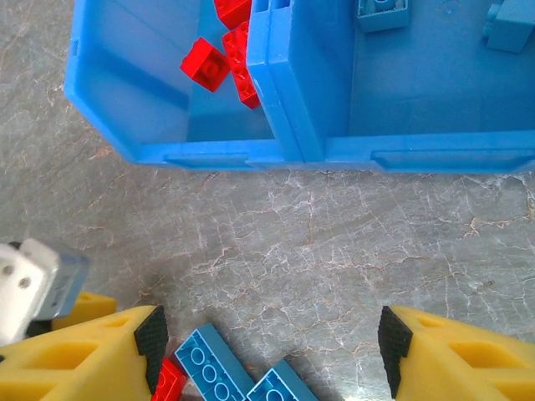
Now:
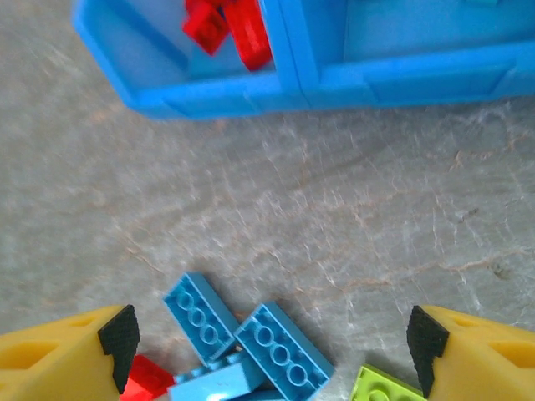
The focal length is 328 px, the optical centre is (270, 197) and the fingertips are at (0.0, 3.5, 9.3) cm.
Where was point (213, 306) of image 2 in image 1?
[224, 365]
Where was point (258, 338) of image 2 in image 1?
[269, 400]
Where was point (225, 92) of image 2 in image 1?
[226, 156]
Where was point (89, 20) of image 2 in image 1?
[78, 87]
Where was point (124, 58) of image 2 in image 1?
[117, 119]
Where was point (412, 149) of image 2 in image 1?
[424, 211]
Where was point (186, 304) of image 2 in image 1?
[198, 359]
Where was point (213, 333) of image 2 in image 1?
[225, 390]
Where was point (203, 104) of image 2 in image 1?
[205, 161]
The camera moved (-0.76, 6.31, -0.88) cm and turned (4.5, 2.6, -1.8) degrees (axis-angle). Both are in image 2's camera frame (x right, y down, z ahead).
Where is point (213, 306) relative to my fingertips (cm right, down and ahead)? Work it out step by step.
In image 1: (224, 365)
Lens distortion: small
With the camera's turn undone = (224, 365) rotated by (-4.5, -2.6, 1.8) degrees = (200, 399)
Parallax in y = 399 − 306 = 93 px
Pixels from centre = 399 − 197 = 202 px
Depth = (focal length × move down − pixels from centre × move ahead) ÷ parallax = (328 × 6.31 − 202 × (-0.88)) ÷ 93 = (2069.68 − (-177.76)) ÷ 93 = 2247.44 ÷ 93 = 24.2 cm
Right of the camera = (x − centre x) × depth ÷ focal length = (213 − 270) × 24.2 ÷ 328 = -4.2 cm
Down from the camera = (y − centre y) × depth ÷ focal length = (306 − 197) × 24.2 ÷ 328 = 8.0 cm
From the fingertips = (right, down, depth) − fingertips = (-4.2, 8.0, 24.2) − (0.0, 3.5, 9.3) = (-4.2, 4.5, 14.9) cm
Between the fingers? no
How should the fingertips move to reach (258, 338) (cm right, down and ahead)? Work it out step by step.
In image 1: (269, 400)
Lens distortion: small
With the camera's turn undone = (269, 400) rotated by (-4.5, -2.6, 1.8) degrees = (246, 438)
Parallax in y = 438 − 338 = 100 px
Pixels from centre = 438 − 197 = 241 px
Depth = (focal length × move down − pixels from centre × move ahead) ÷ parallax = (328 × 6.31 − 241 × (-0.88)) ÷ 100 = (2069.68 − (-212.08)) ÷ 100 = 2281.76 ÷ 100 = 22.8 cm
Right of the camera = (x − centre x) × depth ÷ focal length = (258 − 270) × 22.8 ÷ 328 = -0.8 cm
Down from the camera = (y − centre y) × depth ÷ focal length = (338 − 197) × 22.8 ÷ 328 = 9.8 cm
From the fingertips = (right, down, depth) − fingertips = (-0.8, 9.8, 22.8) − (0.0, 3.5, 9.3) = (-0.8, 6.3, 13.5) cm
Between the fingers? no
